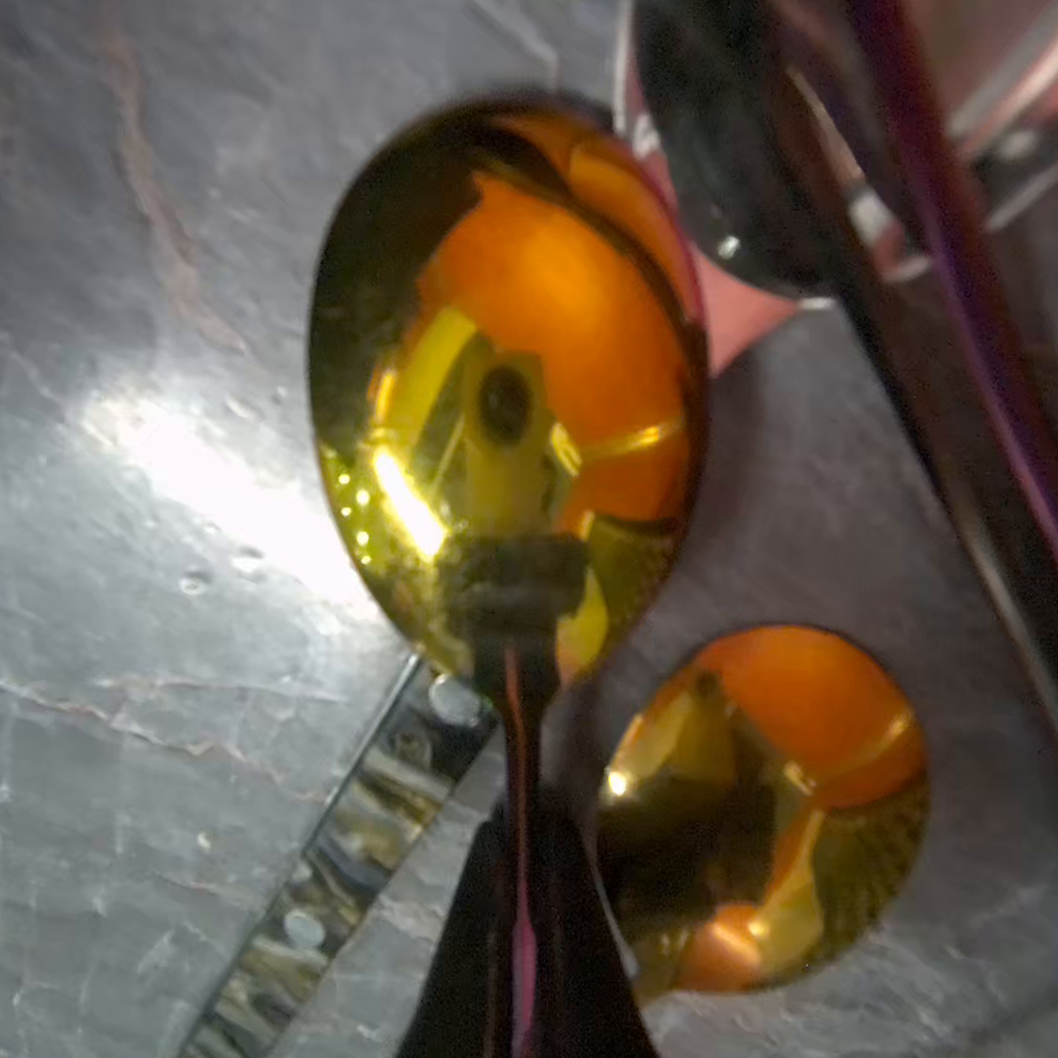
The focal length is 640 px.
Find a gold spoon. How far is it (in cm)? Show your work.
Location: (766, 779)
Edge pixels: (599, 825), (928, 791)
Size in pixels = √((928 - 599)² + (825 - 791)²) = 331 px
Physical size ≈ 4.5 cm
Depth = focal length × physical size / size in pixels = 640 × 4.5 / 331 = 8.7 cm
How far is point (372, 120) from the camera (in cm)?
6.7
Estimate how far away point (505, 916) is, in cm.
7.6
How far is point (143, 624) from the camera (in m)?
0.089
